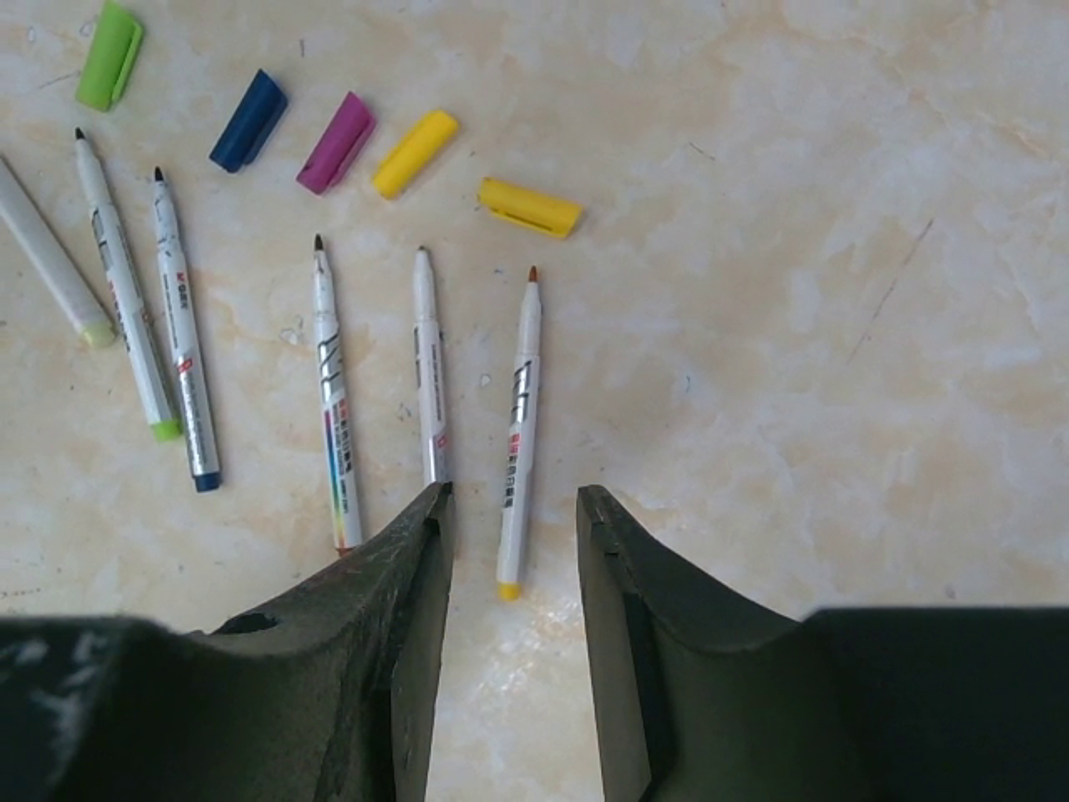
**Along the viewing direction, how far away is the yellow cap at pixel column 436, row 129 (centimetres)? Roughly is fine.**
26 centimetres.

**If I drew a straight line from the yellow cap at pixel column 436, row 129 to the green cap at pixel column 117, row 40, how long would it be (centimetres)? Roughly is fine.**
14 centimetres.

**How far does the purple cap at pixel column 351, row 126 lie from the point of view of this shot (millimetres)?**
261 millimetres.

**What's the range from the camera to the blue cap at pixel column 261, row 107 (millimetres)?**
261 millimetres.

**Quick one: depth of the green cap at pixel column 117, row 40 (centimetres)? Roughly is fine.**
26 centimetres.

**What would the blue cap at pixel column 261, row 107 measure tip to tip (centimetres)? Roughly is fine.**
4 centimetres.

